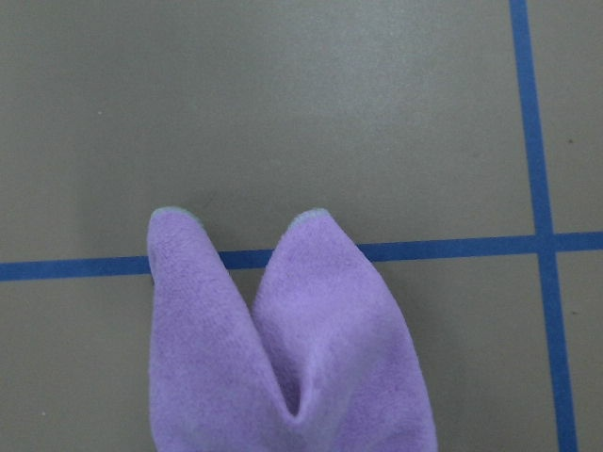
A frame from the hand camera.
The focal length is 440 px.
Operator: i need the depth for the point at column 75, row 256
Measure in inches. Number only.
Robot: 9.5
Operator: From the camera, how far is the point at column 223, row 18? Measure in inches. Number only.
Robot: 10.1
Operator: Distance of the point at column 291, row 71 from the lens? Measure in inches. Number only.
Robot: 9.9
Operator: From the camera, how far is the point at column 130, row 72? Measure in inches. Number only.
Robot: 10.0
